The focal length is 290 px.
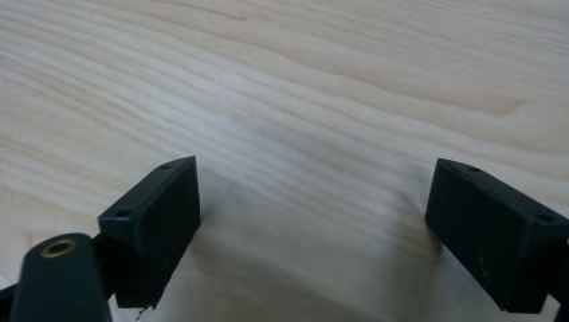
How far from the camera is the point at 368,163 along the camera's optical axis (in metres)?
0.112

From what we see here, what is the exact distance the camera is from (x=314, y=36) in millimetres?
144

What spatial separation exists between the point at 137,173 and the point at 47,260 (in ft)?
0.192

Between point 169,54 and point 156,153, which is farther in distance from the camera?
point 169,54

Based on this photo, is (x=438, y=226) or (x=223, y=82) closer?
(x=438, y=226)

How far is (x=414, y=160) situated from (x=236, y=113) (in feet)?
0.241

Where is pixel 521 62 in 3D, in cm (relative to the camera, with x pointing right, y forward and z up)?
(11.2, 13.6, 4.6)

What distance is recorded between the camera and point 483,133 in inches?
4.63

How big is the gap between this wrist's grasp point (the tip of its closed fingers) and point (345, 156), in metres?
0.017

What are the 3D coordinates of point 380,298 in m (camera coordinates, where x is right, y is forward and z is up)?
(0.030, 0.090, -0.043)

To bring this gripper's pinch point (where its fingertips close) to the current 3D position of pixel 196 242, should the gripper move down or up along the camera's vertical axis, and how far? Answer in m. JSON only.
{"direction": "down", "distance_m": 0.021}

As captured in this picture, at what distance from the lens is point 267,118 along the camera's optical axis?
12.2 cm

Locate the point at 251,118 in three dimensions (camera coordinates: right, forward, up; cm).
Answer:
(-1.3, 12.2, 1.7)

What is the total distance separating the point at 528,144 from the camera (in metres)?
0.115

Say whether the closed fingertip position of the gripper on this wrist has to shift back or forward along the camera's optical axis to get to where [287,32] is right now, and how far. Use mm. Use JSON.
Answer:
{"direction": "forward", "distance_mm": 33}

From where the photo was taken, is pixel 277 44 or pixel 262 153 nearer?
pixel 262 153

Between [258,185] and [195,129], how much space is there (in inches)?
1.44

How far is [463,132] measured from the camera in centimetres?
11.8

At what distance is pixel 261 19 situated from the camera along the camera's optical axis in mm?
150

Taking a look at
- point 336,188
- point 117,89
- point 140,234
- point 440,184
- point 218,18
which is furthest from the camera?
point 218,18

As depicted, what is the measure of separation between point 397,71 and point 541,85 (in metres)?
0.063

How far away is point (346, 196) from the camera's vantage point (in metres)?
0.105

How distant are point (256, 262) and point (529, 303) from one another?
7.0 cm

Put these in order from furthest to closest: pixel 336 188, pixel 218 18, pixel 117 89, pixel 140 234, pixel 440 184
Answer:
pixel 218 18 → pixel 117 89 → pixel 336 188 → pixel 440 184 → pixel 140 234

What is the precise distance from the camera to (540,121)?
12.0 cm

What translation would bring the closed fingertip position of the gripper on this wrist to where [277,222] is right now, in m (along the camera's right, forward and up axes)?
(-0.011, -0.011, -0.015)
